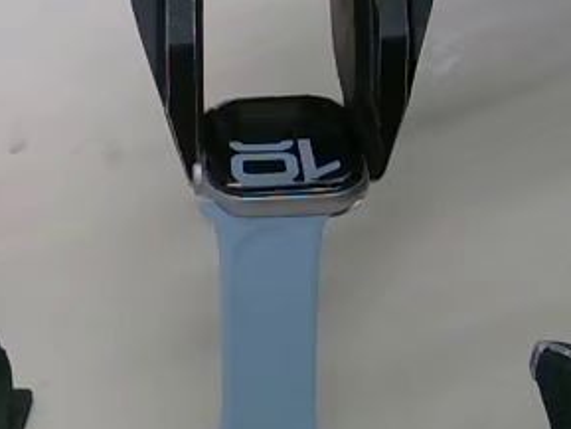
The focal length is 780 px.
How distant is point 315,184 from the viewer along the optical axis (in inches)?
5.90

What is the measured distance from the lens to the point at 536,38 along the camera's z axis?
0.327m

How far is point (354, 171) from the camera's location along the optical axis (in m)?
0.152

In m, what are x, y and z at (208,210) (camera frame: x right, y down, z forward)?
(-0.016, -0.001, 0.154)

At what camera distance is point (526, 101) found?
0.298 metres

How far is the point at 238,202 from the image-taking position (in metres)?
0.148

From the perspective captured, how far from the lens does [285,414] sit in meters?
0.158

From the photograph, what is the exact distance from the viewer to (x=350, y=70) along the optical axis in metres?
0.167

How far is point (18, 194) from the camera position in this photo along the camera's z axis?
0.321 meters

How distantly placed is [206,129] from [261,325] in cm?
4.1

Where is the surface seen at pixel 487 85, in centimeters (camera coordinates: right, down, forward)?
(7.4, -4.8, 30.9)

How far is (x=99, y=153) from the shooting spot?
32.9 centimetres

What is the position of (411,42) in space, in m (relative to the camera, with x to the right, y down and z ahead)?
(0.023, -0.032, 0.156)
